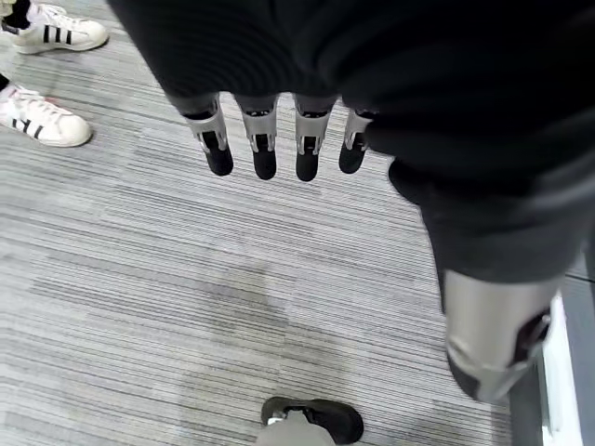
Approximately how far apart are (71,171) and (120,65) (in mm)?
358

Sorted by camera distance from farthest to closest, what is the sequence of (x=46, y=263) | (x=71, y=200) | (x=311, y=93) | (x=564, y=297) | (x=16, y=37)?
(x=16, y=37), (x=71, y=200), (x=46, y=263), (x=564, y=297), (x=311, y=93)

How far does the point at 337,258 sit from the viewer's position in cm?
68.3

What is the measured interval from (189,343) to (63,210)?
41.0cm

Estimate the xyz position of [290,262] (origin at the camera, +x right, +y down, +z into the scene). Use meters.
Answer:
(-0.031, 0.052, 0.664)

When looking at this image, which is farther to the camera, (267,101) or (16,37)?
(16,37)

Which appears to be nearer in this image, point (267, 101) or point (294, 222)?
point (267, 101)

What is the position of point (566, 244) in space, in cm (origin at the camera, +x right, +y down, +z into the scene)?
(4.1, 0.1, 4.5)

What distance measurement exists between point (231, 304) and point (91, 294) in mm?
277

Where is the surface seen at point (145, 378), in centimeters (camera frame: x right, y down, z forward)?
(-29.6, 26.0, 54.6)

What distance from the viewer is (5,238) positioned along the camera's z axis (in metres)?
0.605

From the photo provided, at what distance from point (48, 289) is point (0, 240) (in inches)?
6.32

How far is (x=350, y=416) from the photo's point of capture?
0.557 metres

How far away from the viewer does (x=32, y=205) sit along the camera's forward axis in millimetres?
638

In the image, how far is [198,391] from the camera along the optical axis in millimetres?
551

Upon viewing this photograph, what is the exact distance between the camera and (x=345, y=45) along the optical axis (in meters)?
0.051

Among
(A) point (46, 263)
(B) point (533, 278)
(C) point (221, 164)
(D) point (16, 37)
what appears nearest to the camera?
(B) point (533, 278)

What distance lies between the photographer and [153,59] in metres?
0.070

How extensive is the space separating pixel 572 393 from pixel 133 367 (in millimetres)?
761

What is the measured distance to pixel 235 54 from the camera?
0.216 ft

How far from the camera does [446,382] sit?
61.1 centimetres

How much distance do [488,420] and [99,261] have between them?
0.866 meters

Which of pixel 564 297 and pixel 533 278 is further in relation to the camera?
pixel 564 297
